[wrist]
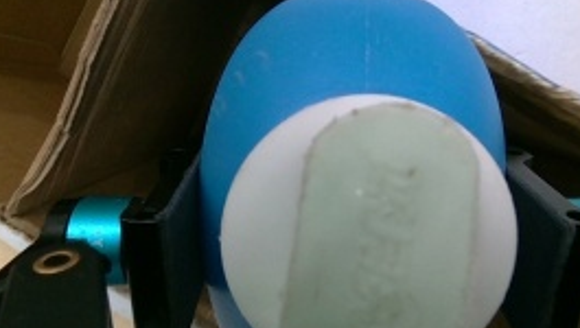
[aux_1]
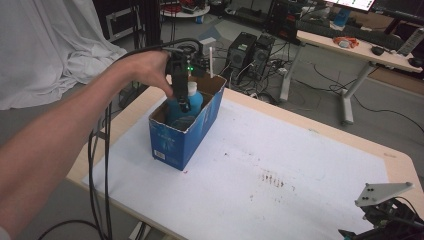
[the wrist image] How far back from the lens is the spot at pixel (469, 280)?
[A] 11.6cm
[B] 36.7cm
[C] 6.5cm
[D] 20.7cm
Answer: [C]
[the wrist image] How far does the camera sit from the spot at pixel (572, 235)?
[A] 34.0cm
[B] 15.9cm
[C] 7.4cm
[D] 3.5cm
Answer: [C]
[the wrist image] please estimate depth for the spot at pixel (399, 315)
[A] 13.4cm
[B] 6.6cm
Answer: [B]
